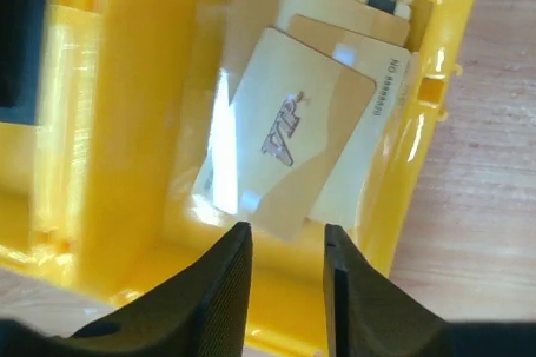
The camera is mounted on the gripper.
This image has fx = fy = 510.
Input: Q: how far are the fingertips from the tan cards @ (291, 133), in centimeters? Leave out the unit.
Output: 7.4
